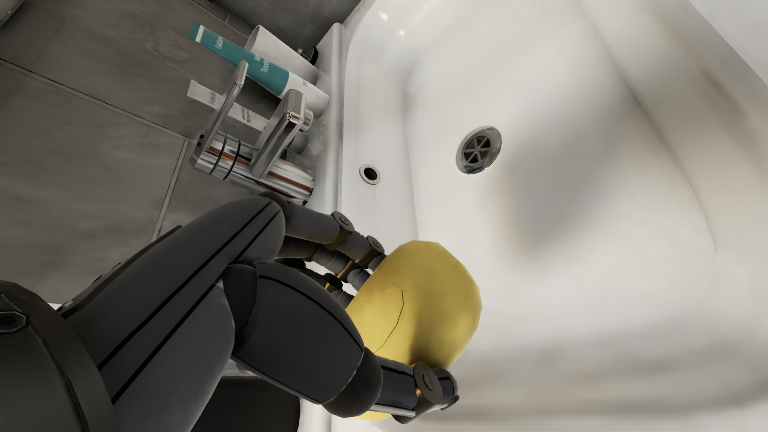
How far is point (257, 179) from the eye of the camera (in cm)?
36.5

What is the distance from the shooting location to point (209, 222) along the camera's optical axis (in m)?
0.086

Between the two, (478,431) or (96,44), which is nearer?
(478,431)

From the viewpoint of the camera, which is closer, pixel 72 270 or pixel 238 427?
pixel 238 427

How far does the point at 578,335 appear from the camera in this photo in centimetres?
23.4

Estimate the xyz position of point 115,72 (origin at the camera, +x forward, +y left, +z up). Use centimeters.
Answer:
(38.8, 31.6, 16.9)

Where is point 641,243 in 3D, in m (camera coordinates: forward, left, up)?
(0.228, -0.178, -0.019)

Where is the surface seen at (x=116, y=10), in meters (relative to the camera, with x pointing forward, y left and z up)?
(0.420, 0.341, 0.262)

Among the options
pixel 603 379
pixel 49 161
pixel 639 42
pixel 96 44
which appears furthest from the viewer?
pixel 96 44

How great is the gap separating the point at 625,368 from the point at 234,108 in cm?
45.3

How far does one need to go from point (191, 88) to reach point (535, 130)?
15.03 inches

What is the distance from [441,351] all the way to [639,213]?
20.4cm

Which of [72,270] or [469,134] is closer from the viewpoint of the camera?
[72,270]

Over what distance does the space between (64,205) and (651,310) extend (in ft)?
1.585

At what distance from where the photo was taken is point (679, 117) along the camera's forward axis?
0.684 feet

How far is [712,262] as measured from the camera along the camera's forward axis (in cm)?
19.5

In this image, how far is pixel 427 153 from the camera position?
0.425 meters

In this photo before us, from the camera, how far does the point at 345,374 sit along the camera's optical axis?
0.270 feet

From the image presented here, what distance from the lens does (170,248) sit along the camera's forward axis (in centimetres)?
7.3

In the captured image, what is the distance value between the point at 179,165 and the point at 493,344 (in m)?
0.398

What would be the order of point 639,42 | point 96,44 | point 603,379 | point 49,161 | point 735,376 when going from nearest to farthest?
point 735,376
point 603,379
point 639,42
point 49,161
point 96,44

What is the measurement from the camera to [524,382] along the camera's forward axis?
220 millimetres

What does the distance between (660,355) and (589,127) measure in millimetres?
185
